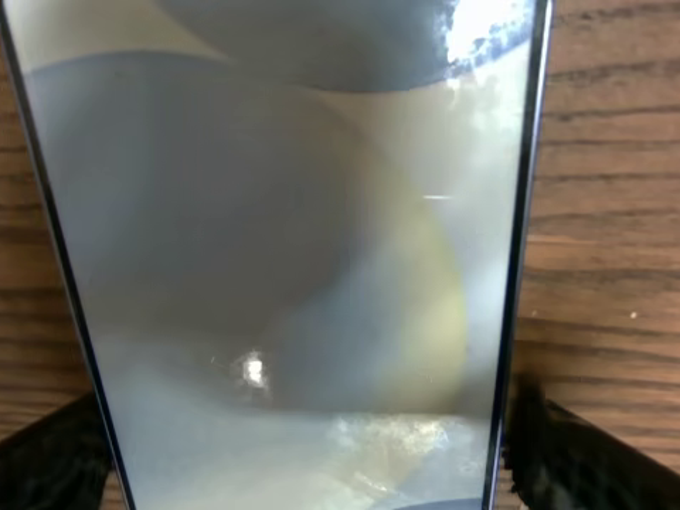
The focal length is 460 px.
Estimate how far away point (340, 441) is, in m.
0.085
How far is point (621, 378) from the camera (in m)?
0.092
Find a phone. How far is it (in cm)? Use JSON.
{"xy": [282, 142], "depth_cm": 6.7}
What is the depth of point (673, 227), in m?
0.081
